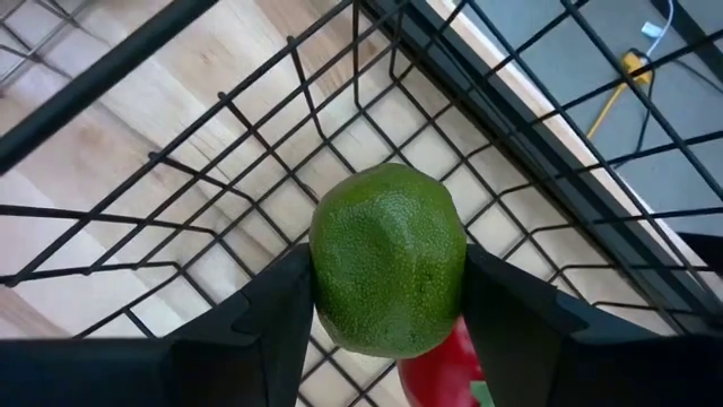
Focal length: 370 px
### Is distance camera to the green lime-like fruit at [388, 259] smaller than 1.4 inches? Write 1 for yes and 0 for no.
0

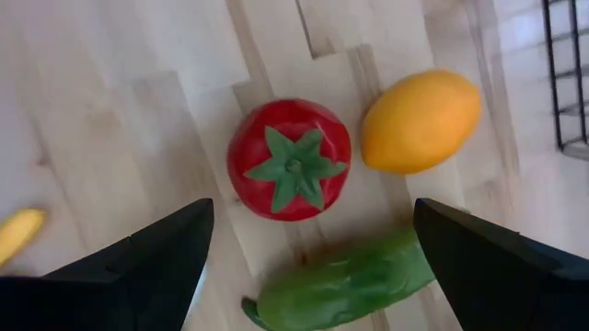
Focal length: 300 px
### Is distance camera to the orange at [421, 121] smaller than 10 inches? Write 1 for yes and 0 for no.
1

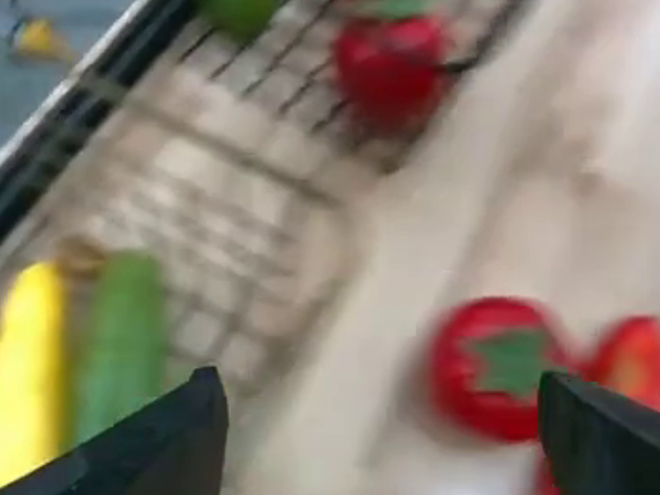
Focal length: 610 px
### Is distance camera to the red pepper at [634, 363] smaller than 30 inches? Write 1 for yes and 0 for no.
1

